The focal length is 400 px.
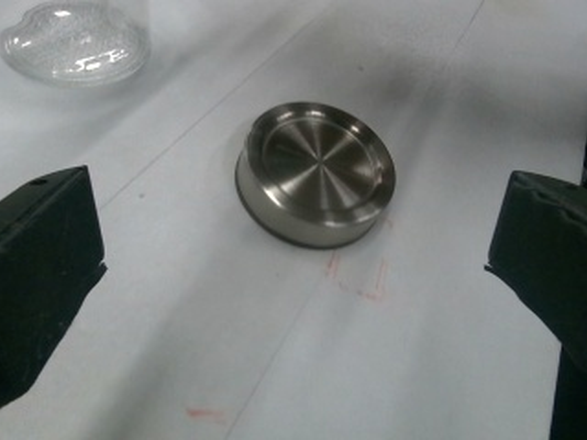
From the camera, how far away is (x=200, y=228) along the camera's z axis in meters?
0.169

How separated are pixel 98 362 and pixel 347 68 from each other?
0.214 m

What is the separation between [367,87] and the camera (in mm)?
248

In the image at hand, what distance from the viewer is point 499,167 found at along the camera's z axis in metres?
0.241

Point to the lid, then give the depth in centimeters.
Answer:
[316, 171], 18.0 centimeters

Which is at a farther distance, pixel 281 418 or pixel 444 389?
pixel 444 389

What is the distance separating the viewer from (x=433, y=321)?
175 millimetres

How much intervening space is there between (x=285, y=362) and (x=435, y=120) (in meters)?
0.176

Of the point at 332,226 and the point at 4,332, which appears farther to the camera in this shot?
the point at 332,226

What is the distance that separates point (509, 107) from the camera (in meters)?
0.276

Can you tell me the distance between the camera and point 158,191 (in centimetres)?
17.3

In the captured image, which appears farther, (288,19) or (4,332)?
(288,19)

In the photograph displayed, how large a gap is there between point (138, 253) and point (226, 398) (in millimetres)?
65

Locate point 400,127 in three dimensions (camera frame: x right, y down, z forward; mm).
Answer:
(62, -54, 236)

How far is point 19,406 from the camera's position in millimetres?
120

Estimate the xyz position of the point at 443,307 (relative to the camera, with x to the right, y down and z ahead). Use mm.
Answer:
(66, 39, 180)

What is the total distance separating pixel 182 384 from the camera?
0.445 feet

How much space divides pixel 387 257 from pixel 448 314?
35 mm
